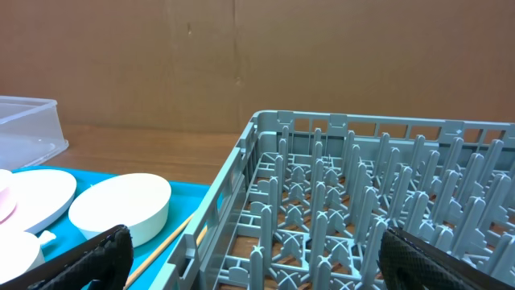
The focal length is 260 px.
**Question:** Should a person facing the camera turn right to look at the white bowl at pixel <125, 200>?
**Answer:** Yes

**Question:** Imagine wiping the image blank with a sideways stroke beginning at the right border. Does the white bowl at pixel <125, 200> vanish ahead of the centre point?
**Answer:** No

